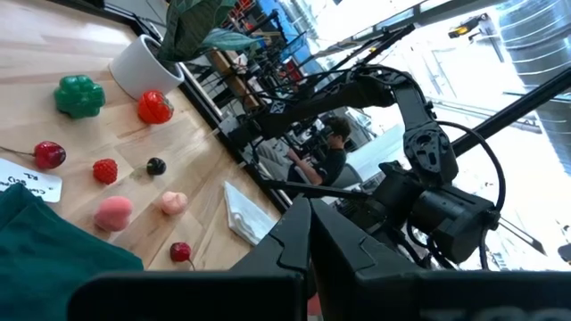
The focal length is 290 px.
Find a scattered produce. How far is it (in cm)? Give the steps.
Position in the image: (113, 214)
Endpoints: (113, 196), (113, 231)
Span in the image = 231 - 196 = 35 px
Real span ≈ 3.3 cm
Depth = focal length * real span / span in the image = 290 * 3.3 / 35 = 27.3 cm
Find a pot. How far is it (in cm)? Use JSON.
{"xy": [143, 61], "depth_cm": 45.9}
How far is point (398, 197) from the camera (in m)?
0.43
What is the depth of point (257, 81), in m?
2.12
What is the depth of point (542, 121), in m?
2.17
